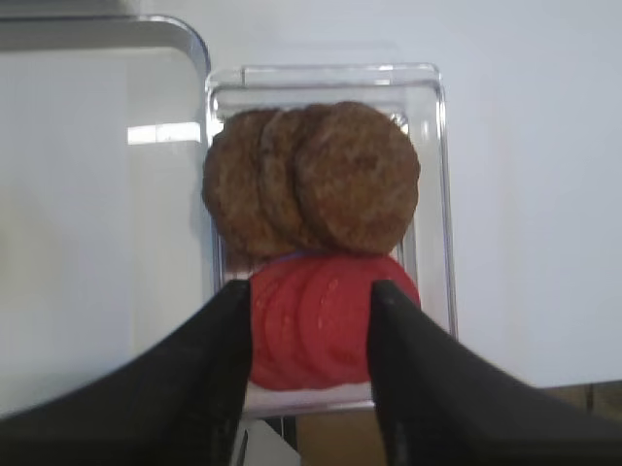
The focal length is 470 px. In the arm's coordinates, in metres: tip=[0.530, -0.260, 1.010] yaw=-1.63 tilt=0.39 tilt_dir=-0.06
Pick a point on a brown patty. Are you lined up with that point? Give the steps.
Brown patty: at (357, 167)
Spot straight below the gripper: (309, 263)
Gap right in the picture: about 0.026 m
Gap up in the picture: about 0.056 m
Picture right, in the arm's axes = (cos(yaw), sin(yaw)) = (cos(-1.63), sin(-1.63)) = (-0.059, -0.998)
Picture up, in the arm's axes = (-sin(yaw), cos(yaw)) = (0.998, -0.059)
Move = gap right * picture right + gap up * picture up = 0.026 * (-0.059, -0.998) + 0.056 * (0.998, -0.059) = (0.054, -0.029) m
Target = tip + move = (0.530, -0.260) + (0.054, -0.029) = (0.584, -0.289) m
Distance to move = sqrt(0.054^2 + (-0.029)^2) = 0.061 m
Lined up (within 0.02 m)? 0.061 >= 0.02, so no
